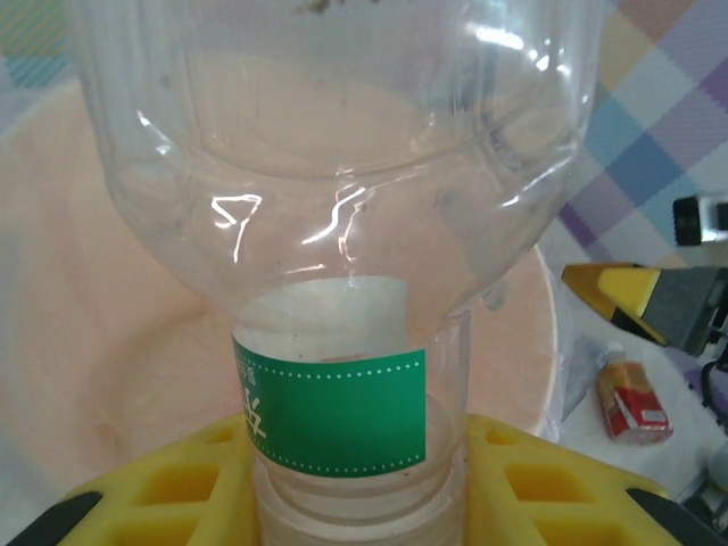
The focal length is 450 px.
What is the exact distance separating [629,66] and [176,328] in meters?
0.76

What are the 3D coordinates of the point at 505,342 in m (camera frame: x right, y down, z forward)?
(0.083, 0.038, 0.249)

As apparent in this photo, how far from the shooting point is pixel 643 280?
30.7cm

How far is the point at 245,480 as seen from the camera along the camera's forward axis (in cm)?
6.9

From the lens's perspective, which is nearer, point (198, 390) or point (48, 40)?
point (198, 390)

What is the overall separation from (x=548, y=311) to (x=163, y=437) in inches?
13.05

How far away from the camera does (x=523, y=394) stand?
21.1cm

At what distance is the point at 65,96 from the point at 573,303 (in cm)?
67.6

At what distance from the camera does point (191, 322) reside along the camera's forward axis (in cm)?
43.6

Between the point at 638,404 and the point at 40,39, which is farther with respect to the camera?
the point at 638,404

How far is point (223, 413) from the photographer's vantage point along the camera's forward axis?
415 mm

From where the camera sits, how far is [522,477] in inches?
2.71

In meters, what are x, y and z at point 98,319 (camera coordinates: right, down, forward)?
(-0.179, 0.031, 0.307)

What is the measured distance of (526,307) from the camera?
0.792 ft

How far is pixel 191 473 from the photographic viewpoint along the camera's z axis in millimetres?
69

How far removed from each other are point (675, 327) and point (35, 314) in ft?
1.24

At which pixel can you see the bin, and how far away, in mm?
(68, 296), 253 mm

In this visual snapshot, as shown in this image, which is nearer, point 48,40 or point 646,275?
point 646,275
